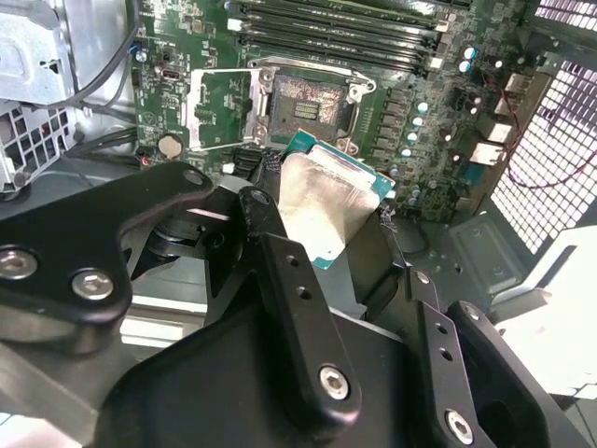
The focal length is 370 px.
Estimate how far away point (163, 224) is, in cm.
9.9
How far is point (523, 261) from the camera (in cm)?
25.6
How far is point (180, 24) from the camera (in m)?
0.273
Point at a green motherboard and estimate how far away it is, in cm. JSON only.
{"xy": [382, 78], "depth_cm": 29.1}
